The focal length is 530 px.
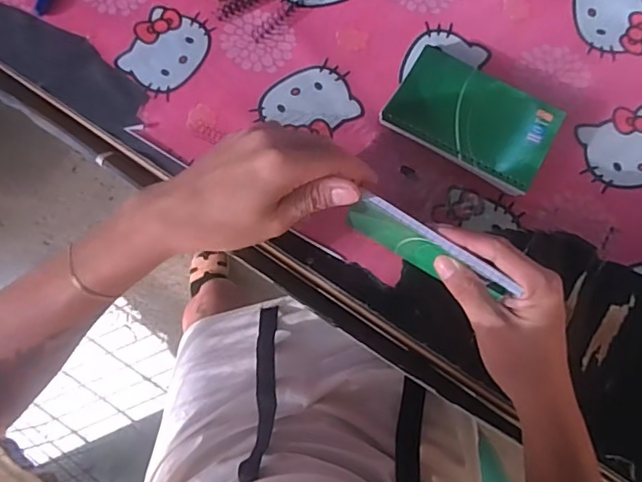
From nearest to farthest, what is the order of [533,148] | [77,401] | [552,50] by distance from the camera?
[533,148] → [552,50] → [77,401]

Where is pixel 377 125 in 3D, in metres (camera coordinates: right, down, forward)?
(0.049, -0.100, 0.457)

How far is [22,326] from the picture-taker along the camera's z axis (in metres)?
0.335

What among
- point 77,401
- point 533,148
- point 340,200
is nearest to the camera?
point 340,200

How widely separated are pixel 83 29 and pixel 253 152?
0.273m

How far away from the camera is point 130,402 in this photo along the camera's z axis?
1297mm

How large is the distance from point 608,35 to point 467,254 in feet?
0.931

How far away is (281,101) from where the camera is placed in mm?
468

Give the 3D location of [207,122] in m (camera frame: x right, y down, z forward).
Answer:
(-0.099, -0.104, 0.464)

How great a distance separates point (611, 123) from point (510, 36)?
118 millimetres

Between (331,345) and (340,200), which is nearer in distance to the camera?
(340,200)

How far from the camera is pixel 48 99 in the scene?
1.570 feet

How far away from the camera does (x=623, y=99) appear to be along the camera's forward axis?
18.06 inches

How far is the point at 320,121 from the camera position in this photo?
462 millimetres

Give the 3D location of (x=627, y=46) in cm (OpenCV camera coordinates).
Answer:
(27.7, -17.5, 47.2)

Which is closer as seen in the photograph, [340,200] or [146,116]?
[340,200]

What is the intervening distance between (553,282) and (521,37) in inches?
10.08

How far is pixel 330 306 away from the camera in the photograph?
453 millimetres

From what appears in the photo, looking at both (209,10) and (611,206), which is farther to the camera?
(209,10)

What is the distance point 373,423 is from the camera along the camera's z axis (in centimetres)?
54.8

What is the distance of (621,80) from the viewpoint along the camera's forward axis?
463 millimetres

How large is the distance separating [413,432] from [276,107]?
34.6 cm

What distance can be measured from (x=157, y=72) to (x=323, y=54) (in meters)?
0.151
